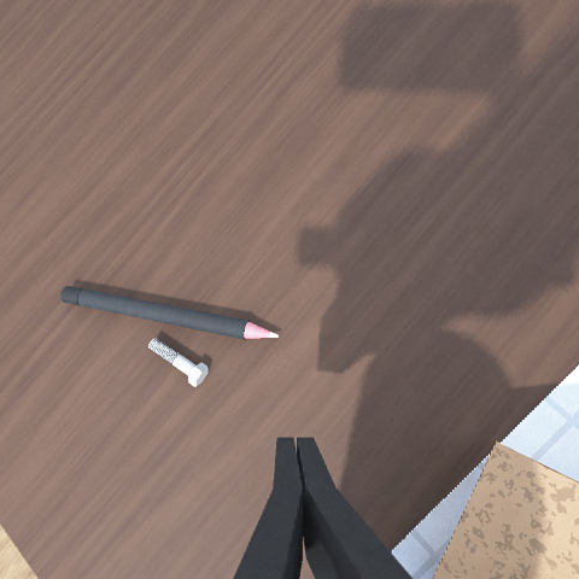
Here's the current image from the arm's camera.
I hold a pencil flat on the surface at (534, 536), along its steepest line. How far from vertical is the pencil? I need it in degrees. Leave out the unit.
49
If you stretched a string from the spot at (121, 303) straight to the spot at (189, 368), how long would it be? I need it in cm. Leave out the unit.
5
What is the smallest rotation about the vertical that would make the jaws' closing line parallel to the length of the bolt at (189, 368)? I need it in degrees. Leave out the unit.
33
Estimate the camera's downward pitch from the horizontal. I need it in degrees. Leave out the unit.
75
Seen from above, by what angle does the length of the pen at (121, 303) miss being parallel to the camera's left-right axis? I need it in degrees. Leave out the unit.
11
